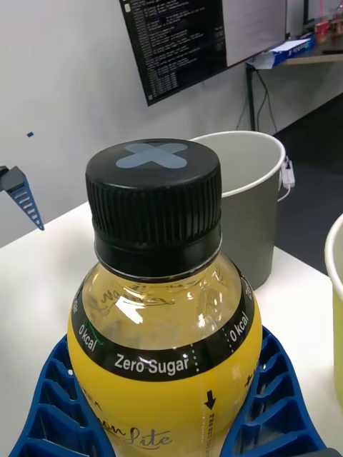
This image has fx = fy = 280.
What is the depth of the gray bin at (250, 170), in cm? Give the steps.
Real size ≈ 24.6 cm
Edges: (235, 131), (271, 267)
Size in the image = sqrt((271 - 235)^2 + (267 - 131)^2) = 141 px
Depth = focal length * real size / size in the image = 280 * 24.6 / 141 = 48.9 cm
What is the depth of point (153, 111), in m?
1.814
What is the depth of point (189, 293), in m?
0.085
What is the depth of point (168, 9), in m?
1.342
